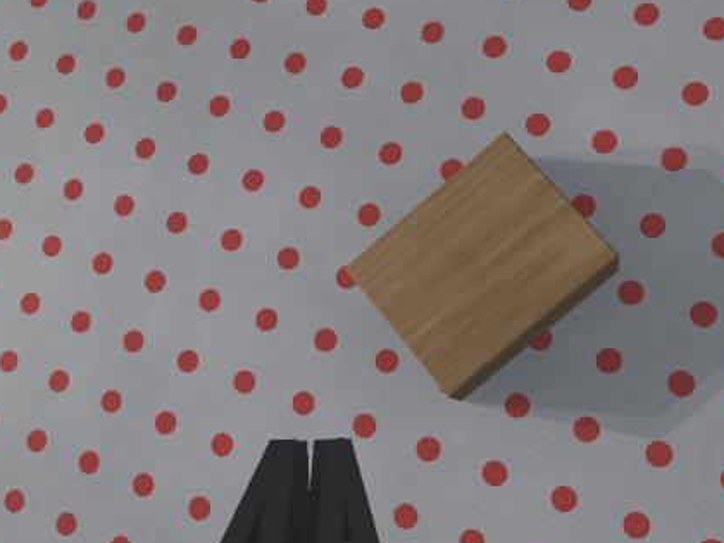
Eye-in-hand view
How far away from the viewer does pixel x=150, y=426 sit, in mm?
It's 233 millimetres away.
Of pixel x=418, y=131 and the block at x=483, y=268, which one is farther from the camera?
Pixel x=418, y=131 is further away.
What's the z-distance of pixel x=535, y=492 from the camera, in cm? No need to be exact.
I'd say 21 centimetres.
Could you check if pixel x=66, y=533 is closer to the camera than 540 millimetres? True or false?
true
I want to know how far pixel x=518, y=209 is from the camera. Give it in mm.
It's roughly 199 millimetres from the lens.
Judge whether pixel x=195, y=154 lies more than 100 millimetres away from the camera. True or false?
true
